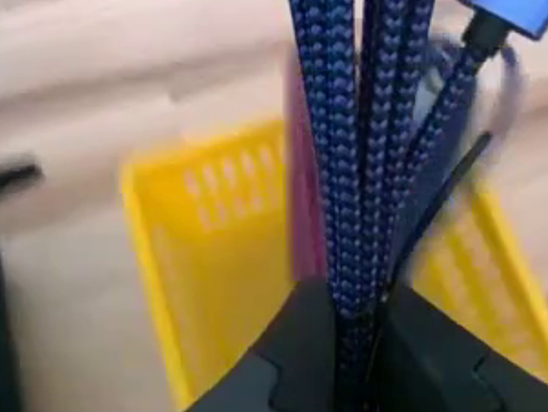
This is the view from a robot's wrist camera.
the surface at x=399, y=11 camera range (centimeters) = 8.6
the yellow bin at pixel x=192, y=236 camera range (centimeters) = 23.5
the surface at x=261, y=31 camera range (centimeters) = 27.5
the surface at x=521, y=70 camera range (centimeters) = 26.8
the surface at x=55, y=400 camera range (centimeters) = 22.7
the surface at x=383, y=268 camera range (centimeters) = 9.4
